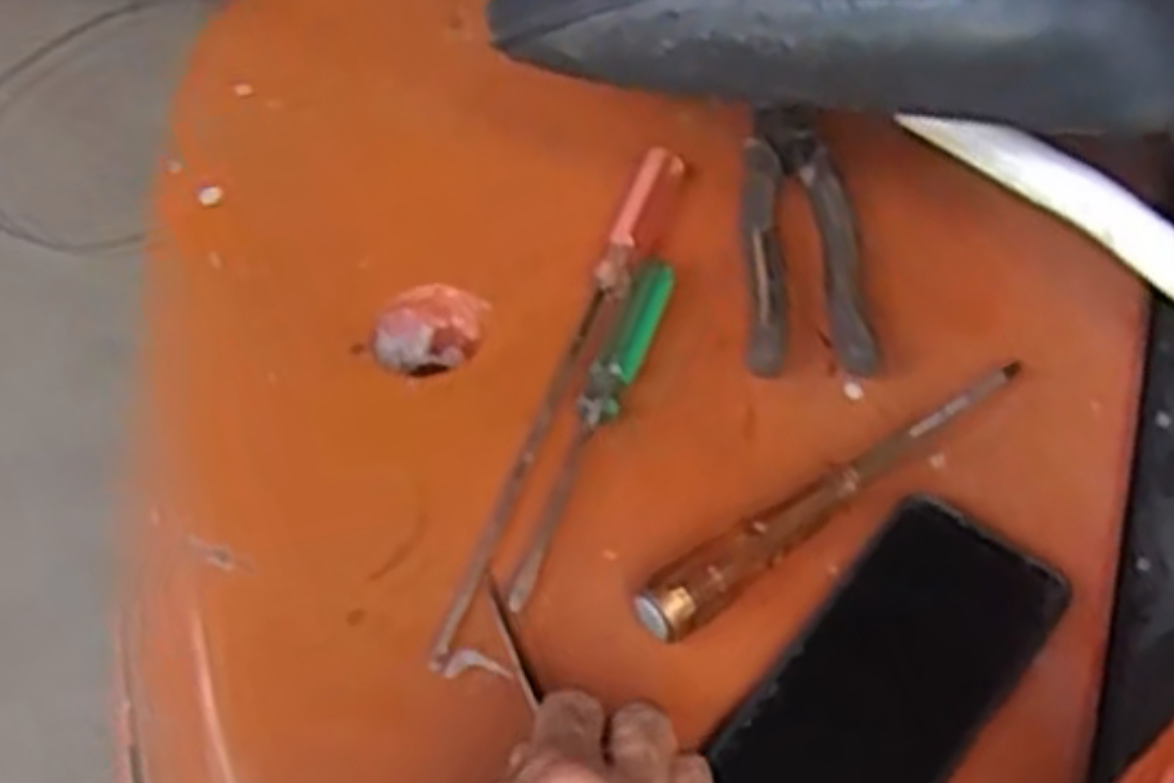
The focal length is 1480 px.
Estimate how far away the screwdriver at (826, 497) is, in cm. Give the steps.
Opposite edges: (642, 627), (1014, 363)
Physical span across the view ≈ 18.9 cm
Apparent span = √((1014 − 642)² + (627 − 363)²) = 456 px
Depth = focal length × physical span / apparent span = 1480 × 18.9 / 456 = 61.3 cm
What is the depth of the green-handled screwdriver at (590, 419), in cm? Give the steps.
Opposite edges: (666, 261), (506, 612)
Physical span across the view ≈ 16.7 cm
Apparent span = √((666 − 506)² + (612 − 261)²) = 386 px
Depth = focal length × physical span / apparent span = 1480 × 16.7 / 386 = 64.0 cm
